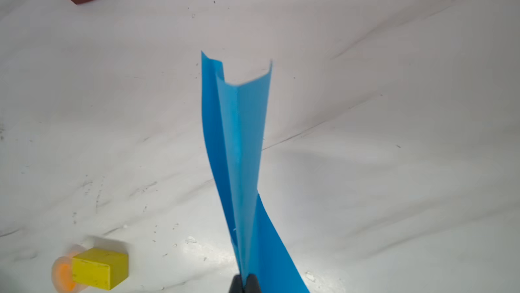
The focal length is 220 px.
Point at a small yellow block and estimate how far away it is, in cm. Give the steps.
Position in the image: (98, 266)
Edges: (72, 263), (128, 274)
Apparent size = √((128 - 72)² + (274 - 263)²) = 57 px
Real size ≈ 6.7 cm
Distance from the camera = focal length · real size / apparent size = 220 · 6.7 / 57 = 25.9 cm
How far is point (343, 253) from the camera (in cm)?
21.7
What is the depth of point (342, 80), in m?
0.21
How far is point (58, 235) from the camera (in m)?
0.32
